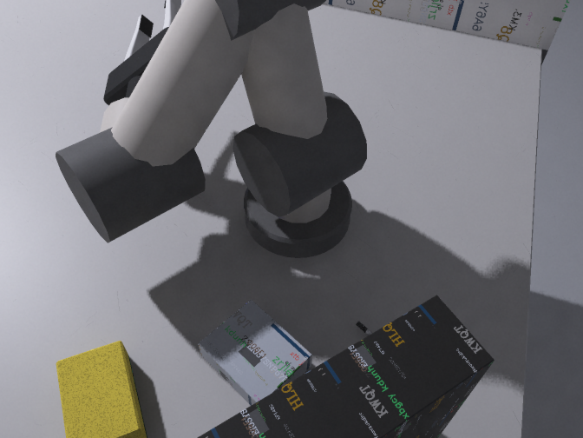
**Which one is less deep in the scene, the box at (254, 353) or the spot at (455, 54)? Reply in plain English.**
Of the spot at (455, 54) and the box at (254, 353), the one nearer the lens is the box at (254, 353).

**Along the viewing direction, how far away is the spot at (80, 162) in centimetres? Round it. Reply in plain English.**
The spot at (80, 162) sits 50 cm from the camera.

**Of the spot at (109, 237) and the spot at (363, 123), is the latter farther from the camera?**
yes

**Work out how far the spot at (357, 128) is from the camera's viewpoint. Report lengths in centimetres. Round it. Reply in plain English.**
Measured from the camera, the spot at (357, 128) is 57 cm away.

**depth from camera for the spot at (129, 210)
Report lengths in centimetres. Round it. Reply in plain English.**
From the lens, the spot at (129, 210) is about 52 cm away.

